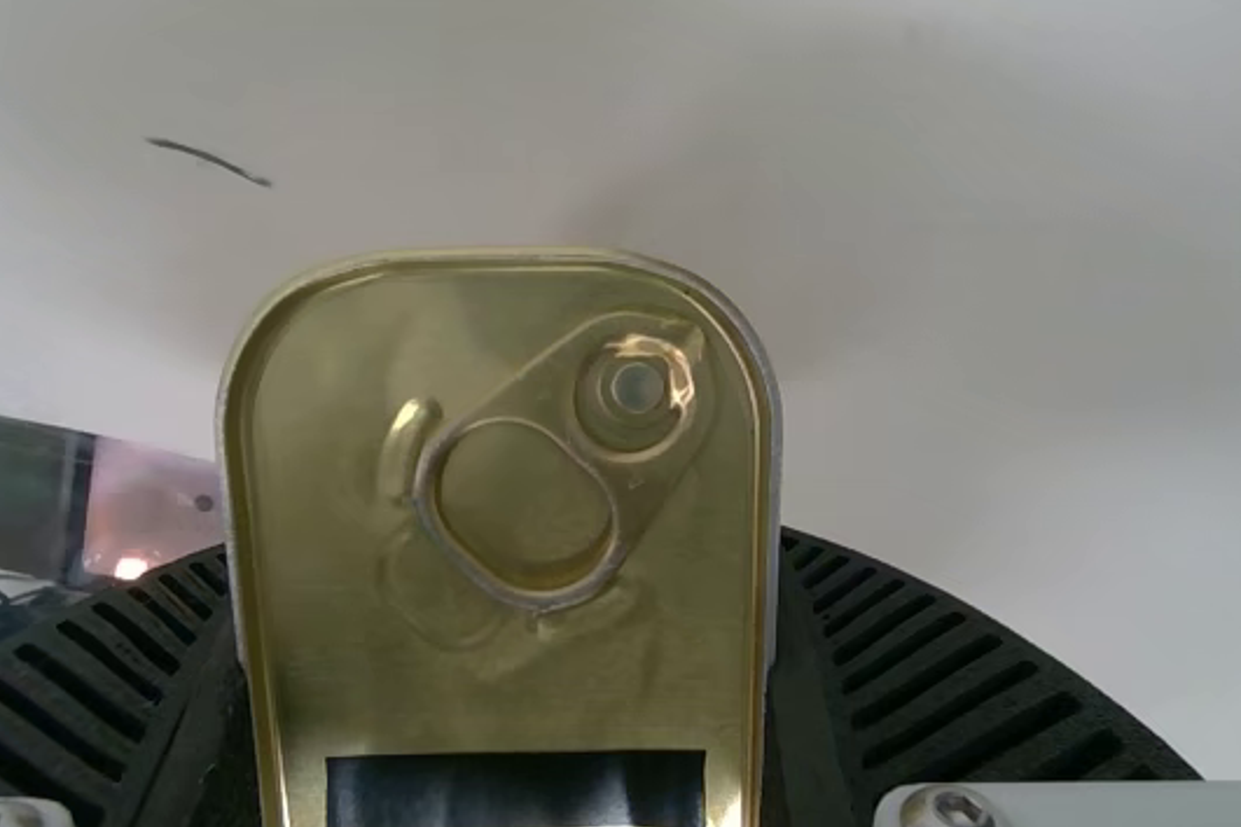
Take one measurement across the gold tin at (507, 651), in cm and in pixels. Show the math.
Actual size ≈ 5.2 cm
Edge pixels: (244, 651), (767, 651)
Size in the image = 767 - 244 = 523 px
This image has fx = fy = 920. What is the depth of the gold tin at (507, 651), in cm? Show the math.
Distance from the camera = focal length × actual size / size in the image = 920 × 5.2 / 523 = 9.1 cm
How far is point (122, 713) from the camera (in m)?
0.082
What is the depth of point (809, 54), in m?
0.167
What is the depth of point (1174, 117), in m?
0.171
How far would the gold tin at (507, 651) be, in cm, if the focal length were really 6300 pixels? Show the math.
Distance from the camera = focal length × actual size / size in the image = 6300 × 5.2 / 523 = 62.6 cm
